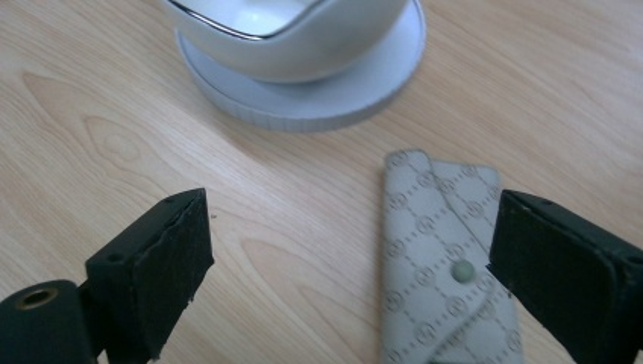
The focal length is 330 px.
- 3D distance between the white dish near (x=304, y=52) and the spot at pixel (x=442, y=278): 11.8 centimetres
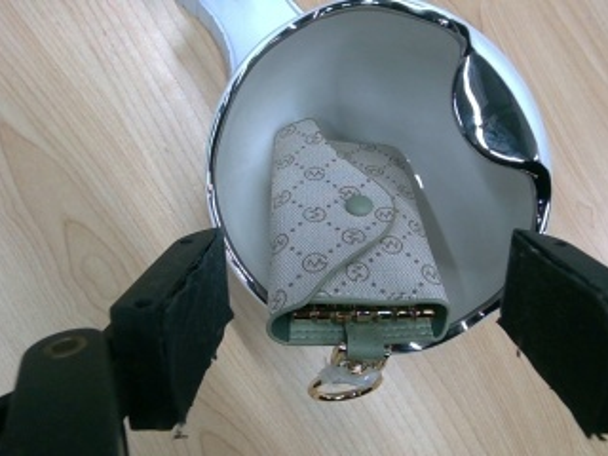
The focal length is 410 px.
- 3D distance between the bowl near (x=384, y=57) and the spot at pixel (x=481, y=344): 18.1 centimetres
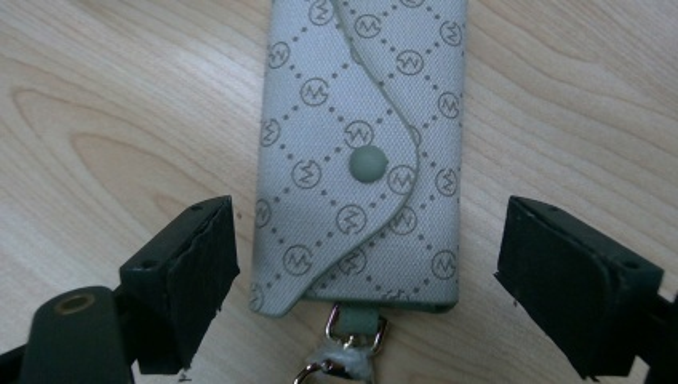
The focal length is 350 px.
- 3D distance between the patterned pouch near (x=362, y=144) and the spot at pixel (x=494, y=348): 8.4 centimetres
